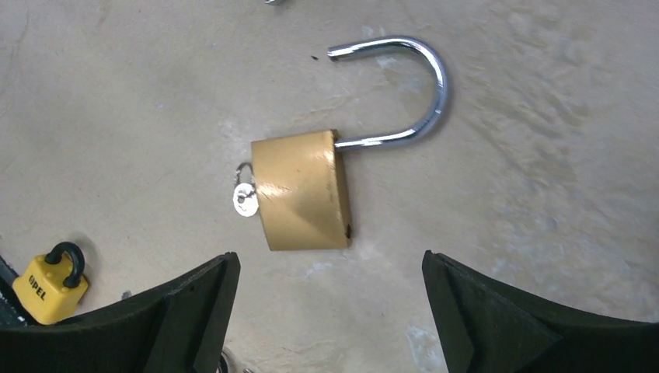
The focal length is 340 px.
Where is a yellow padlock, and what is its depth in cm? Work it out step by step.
Position in the image: (51, 287)
Edge pixels: (22, 305), (83, 268)
Size in the image = √((83 - 22)² + (305 - 268)²) = 71 px
Physical size ≈ 5.7 cm
Distance = focal length · physical size / size in the image = 340 · 5.7 / 71 = 27.3 cm
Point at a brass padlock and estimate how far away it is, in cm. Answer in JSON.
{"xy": [296, 190], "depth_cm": 18.7}
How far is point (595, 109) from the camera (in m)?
0.154
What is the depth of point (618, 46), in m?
0.147
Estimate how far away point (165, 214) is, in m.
0.244
